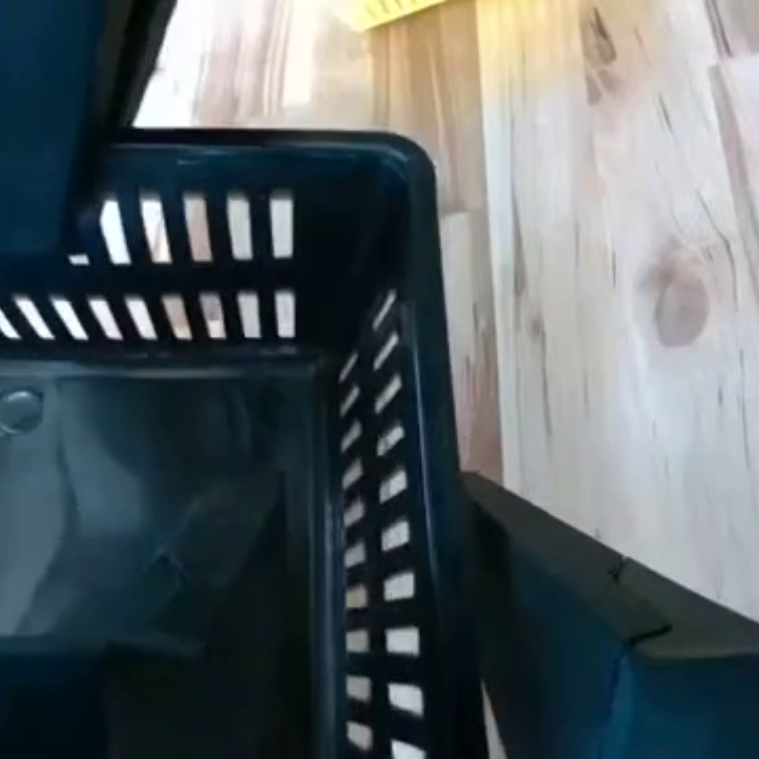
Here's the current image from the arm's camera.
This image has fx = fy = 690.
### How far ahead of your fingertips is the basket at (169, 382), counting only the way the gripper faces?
Approx. 3.0 inches.

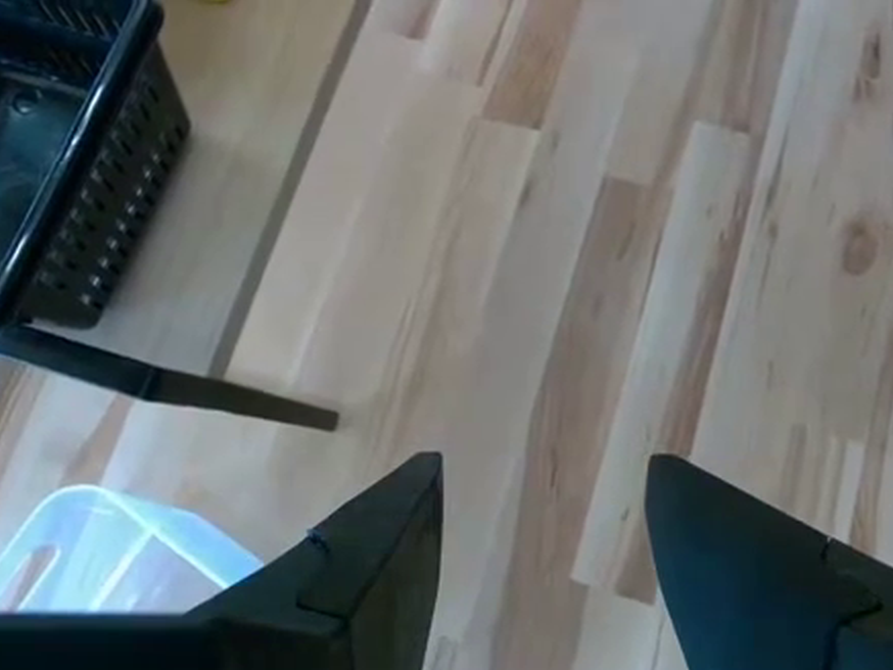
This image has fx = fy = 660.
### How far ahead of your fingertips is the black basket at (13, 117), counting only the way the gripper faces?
Approx. 7.4 inches.

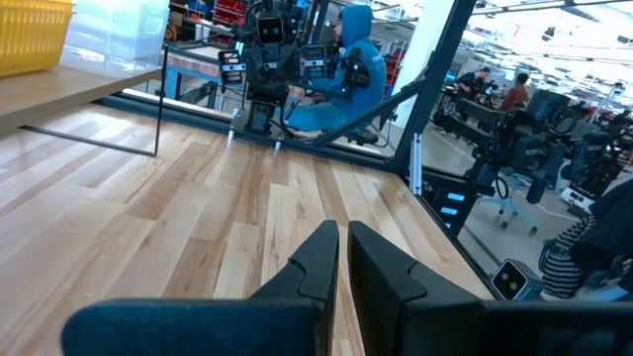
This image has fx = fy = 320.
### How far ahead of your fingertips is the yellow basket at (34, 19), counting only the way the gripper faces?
Approx. 8.1 inches.

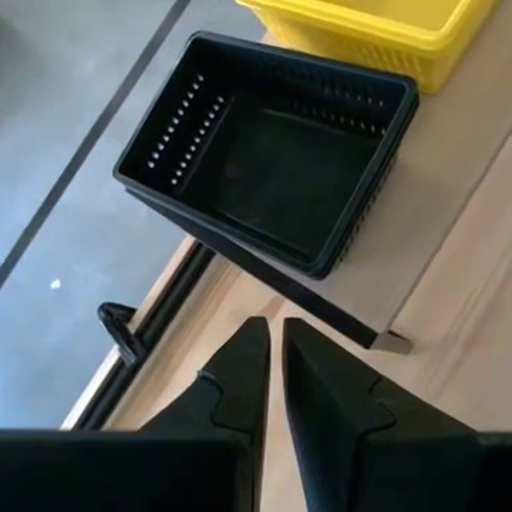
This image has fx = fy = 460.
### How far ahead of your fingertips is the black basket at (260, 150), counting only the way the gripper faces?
Approx. 9.8 inches.

